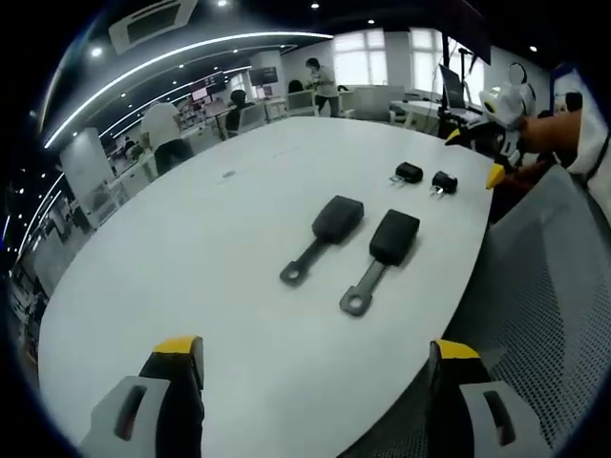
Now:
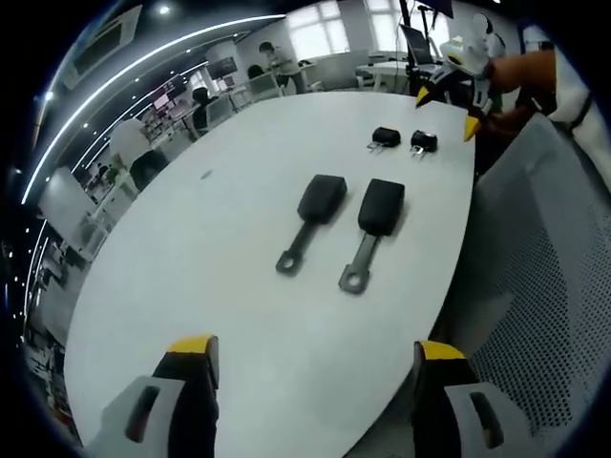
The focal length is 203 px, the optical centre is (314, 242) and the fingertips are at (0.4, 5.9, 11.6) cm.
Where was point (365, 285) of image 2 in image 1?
[366, 309]
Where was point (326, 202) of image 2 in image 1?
[342, 224]
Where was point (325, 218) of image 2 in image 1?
[337, 238]
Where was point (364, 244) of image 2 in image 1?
[371, 270]
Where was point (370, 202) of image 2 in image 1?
[384, 231]
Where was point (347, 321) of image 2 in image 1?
[343, 341]
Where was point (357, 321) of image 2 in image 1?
[352, 343]
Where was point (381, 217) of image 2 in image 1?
[392, 247]
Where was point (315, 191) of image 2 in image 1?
[332, 211]
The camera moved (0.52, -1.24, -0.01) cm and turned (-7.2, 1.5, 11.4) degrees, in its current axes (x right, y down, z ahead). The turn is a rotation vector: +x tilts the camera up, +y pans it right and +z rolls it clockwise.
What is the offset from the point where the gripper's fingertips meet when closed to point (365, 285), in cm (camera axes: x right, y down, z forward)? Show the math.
In image 1: (366, 309)
Lens distortion: too large to triangulate
Depth by eye ≈ 21.4 cm
Right of the camera ≈ 5.5 cm
Down from the camera ≈ 4.7 cm
From the fingertips = (right, down, depth) - fingertips = (5.5, 4.7, 21.4) - (0.4, 5.9, 11.6) = (5.1, -1.2, 9.8) cm
If I closed now, would that point be between the fingertips? no
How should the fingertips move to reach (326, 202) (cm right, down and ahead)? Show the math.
In image 1: (342, 224)
Lens distortion: small
Without the rotation = (342, 224) rotated by (7.2, -1.5, -11.4) degrees = (330, 193)
Disparity in y = 193 - 202 = -9 px, too small to triangulate
Depth by eye ≈ 26.5 cm
Right of the camera ≈ 1.7 cm
Down from the camera ≈ -5.3 cm
From the fingertips = (right, down, depth) - fingertips = (1.7, -5.3, 26.5) - (0.4, 5.9, 11.6) = (1.3, -11.2, 14.9) cm
If I closed now, would that point be between the fingertips? no
